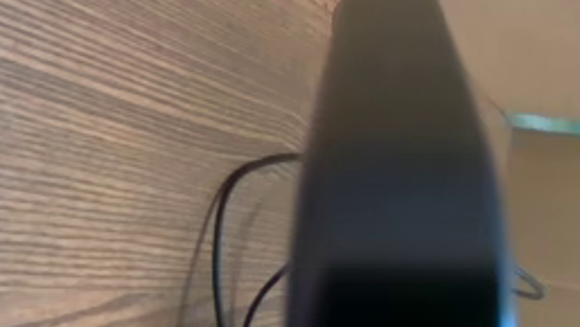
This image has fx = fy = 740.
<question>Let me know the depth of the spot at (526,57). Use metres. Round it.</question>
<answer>0.74 m</answer>
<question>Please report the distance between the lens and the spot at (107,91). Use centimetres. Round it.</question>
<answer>35 cm</answer>
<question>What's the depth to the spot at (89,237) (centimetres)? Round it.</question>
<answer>35 cm</answer>
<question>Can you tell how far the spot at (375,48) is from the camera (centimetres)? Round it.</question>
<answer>8 cm</answer>
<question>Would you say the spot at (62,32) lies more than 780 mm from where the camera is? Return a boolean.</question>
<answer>false</answer>
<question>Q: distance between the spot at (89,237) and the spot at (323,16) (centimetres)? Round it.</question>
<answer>25 cm</answer>
